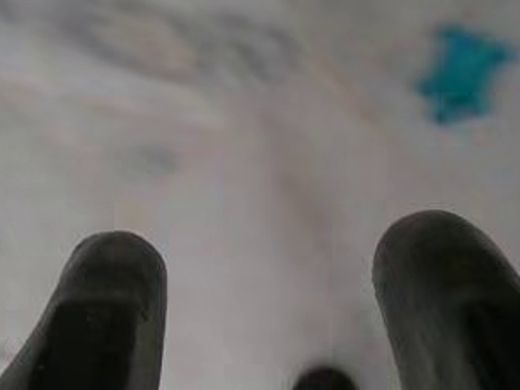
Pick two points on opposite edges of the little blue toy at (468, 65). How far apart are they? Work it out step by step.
Physical size ≈ 8.9 cm
Endpoints: (445, 124), (481, 34)
Size in the image = √((481 - 445)² + (124 - 34)²) = 97 px
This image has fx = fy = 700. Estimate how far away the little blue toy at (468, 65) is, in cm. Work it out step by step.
Depth = focal length · physical size / size in the image = 700 · 8.9 / 97 = 64.2 cm
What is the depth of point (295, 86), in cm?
64.9
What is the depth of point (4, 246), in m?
0.69
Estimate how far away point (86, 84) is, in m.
0.69
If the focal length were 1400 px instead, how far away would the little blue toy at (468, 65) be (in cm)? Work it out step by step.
Depth = focal length · physical size / size in the image = 1400 · 8.9 / 97 = 128.5 cm
